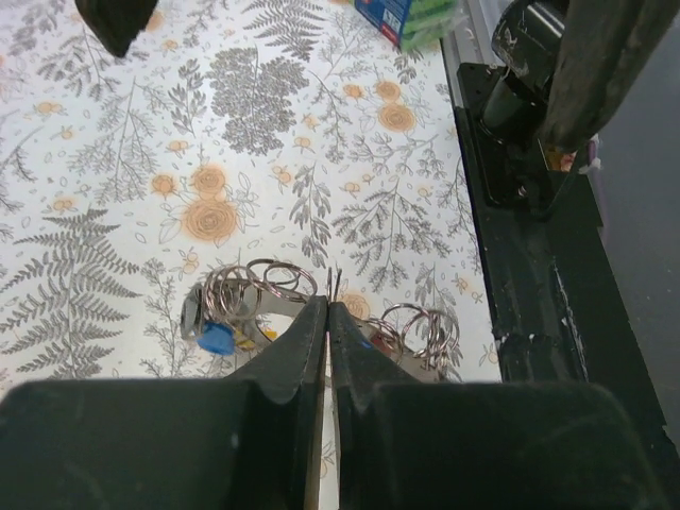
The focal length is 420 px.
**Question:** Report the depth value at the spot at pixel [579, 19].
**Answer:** 7.3 cm

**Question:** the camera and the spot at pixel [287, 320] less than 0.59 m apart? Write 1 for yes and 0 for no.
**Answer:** 1

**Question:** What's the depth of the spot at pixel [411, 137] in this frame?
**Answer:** 42.3 cm

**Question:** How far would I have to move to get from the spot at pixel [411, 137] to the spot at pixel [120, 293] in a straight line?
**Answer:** 30.4 cm

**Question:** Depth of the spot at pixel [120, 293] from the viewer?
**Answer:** 31.3 cm

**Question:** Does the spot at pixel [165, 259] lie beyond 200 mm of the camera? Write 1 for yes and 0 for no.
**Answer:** 1

